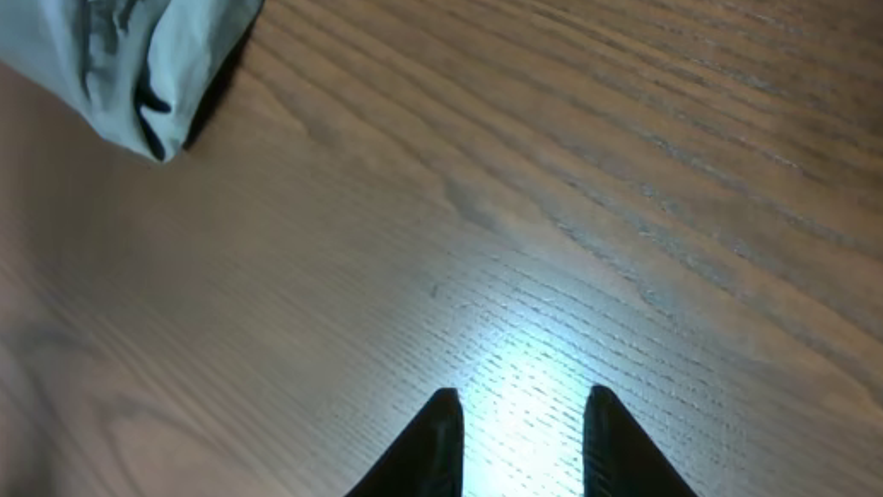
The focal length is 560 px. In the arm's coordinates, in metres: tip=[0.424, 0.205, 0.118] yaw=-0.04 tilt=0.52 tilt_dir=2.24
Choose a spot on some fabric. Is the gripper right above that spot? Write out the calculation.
Fabric: at (122, 0)
Going straight down, the gripper lands at: (643, 307)
Gap right in the image ~ -0.274 m
Gap up in the image ~ 0.148 m
Image right, in the arm's axes = (cos(yaw), sin(yaw)) = (cos(-0.04), sin(-0.04)) = (0.999, -0.040)
Image up, in the arm's axes = (-sin(yaw), cos(yaw)) = (0.040, 0.999)
Move = gap right * image right + gap up * image up = -0.274 * (0.999, -0.040) + 0.148 * (0.040, 0.999) = (-0.268, 0.159) m
Goal = tip + move = (0.424, 0.205) + (-0.268, 0.159) = (0.156, 0.364) m
Length of the move = sqrt((-0.268)**2 + 0.159**2) = 0.312 m
Lined up (within 0.02 m)? 0.312 >= 0.02, so no
